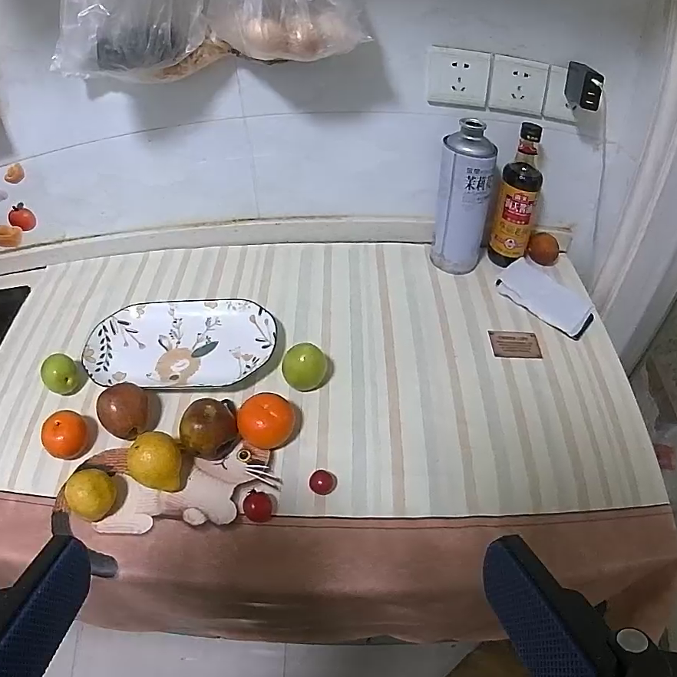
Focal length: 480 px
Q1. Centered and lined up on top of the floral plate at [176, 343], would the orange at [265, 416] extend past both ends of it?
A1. no

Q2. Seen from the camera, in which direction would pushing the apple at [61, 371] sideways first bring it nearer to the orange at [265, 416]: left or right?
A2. right

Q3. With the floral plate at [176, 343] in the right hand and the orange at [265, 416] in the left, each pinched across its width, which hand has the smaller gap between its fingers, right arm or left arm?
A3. left arm

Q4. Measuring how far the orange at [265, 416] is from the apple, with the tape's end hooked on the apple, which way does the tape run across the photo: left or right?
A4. right

